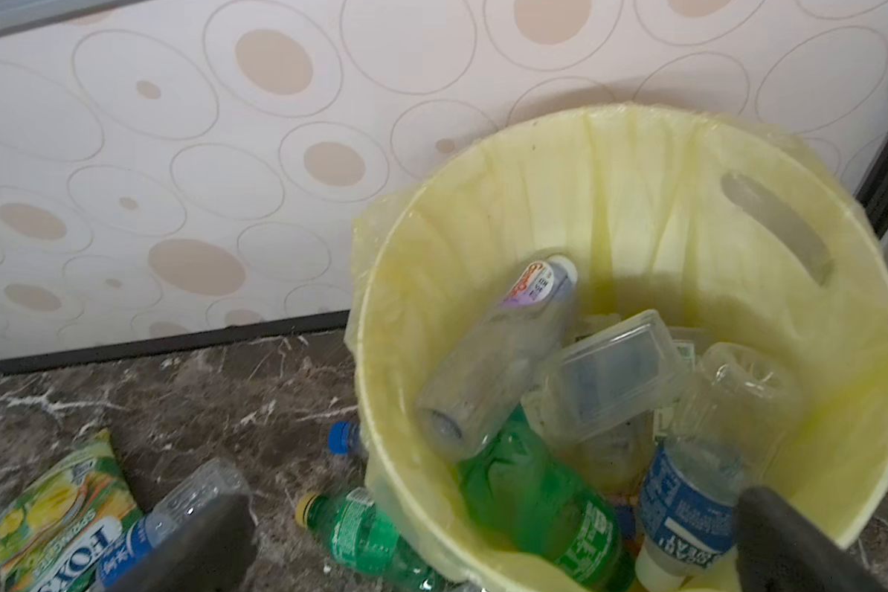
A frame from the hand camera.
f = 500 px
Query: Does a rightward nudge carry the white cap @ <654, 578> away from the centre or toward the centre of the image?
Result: away from the centre
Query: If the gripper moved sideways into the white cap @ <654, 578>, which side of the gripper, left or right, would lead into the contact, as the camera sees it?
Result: right
